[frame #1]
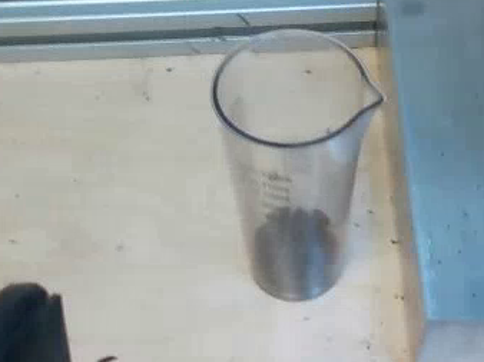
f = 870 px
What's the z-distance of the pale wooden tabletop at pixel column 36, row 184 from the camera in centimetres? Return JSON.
{"answer_cm": 40.9}
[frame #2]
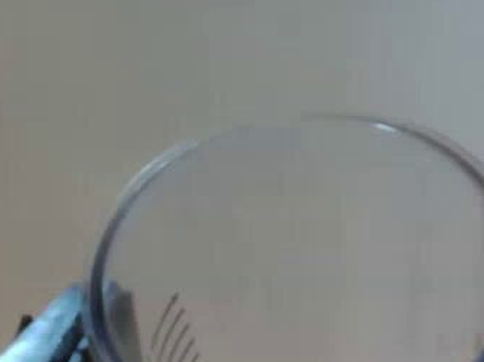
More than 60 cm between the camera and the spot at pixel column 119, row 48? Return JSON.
{"answer": true}
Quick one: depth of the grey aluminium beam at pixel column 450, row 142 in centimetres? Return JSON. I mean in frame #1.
{"answer_cm": 34.5}
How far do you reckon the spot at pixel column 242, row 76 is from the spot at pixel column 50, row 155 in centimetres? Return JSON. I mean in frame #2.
{"answer_cm": 20.8}
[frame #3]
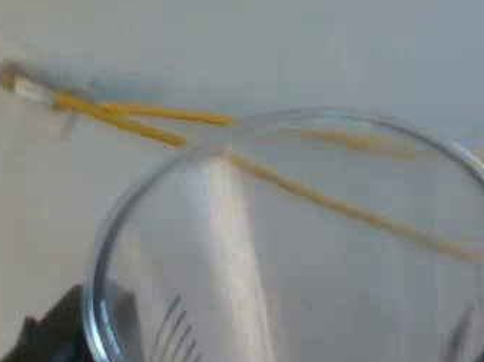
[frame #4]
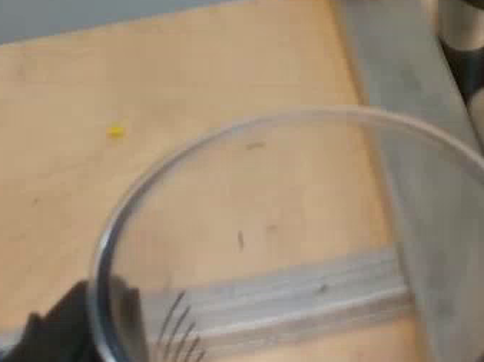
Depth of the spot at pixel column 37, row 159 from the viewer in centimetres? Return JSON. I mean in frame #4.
{"answer_cm": 57.1}
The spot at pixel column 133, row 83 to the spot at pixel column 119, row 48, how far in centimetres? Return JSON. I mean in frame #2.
{"answer_cm": 4.0}
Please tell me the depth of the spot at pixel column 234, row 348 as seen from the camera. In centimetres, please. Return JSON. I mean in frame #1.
{"answer_cm": 35.4}
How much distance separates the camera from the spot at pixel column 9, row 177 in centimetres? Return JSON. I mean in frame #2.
{"answer_cm": 87.0}
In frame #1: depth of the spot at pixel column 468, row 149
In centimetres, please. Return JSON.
{"answer_cm": 34.2}
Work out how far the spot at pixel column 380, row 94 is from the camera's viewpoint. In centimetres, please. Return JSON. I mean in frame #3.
{"answer_cm": 102.2}
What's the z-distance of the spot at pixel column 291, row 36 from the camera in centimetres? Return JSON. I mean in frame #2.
{"answer_cm": 89.2}
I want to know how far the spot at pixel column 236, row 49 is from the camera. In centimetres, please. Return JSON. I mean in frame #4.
{"answer_cm": 60.3}
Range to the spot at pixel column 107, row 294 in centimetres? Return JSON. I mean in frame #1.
{"answer_cm": 37.3}
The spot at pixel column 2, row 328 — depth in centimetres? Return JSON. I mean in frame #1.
{"answer_cm": 9.4}
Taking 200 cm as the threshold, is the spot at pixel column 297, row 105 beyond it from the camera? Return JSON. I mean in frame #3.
{"answer": false}
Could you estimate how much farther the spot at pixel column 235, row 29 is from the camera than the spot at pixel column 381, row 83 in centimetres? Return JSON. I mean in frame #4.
{"answer_cm": 11.7}
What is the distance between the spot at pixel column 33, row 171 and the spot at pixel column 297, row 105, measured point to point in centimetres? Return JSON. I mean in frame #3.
{"answer_cm": 31.4}
